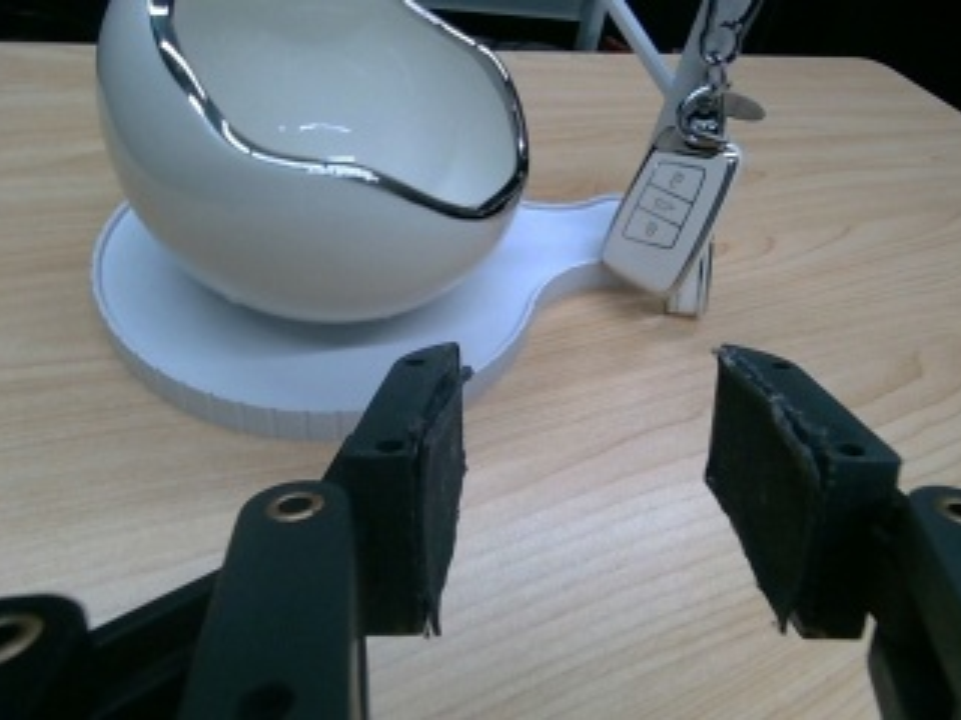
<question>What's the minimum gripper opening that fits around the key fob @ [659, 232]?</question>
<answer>0.037 meters</answer>
